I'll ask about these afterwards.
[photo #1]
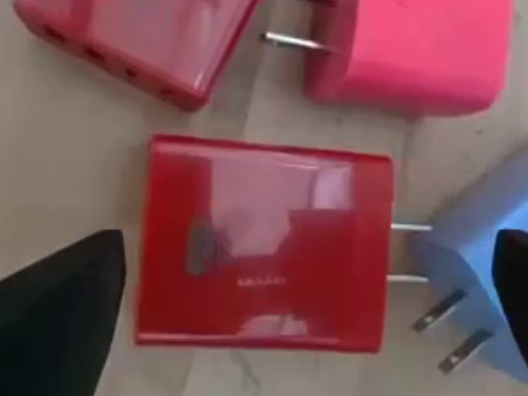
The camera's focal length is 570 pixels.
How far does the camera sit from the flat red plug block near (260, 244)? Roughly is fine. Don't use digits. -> Twelve centimetres.
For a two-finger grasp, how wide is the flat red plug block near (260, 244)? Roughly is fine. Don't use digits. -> Five centimetres.
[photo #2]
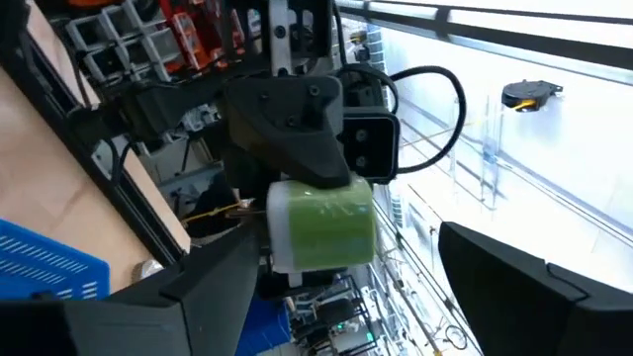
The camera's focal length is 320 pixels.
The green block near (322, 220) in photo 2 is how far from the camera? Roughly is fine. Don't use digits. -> Ten centimetres.
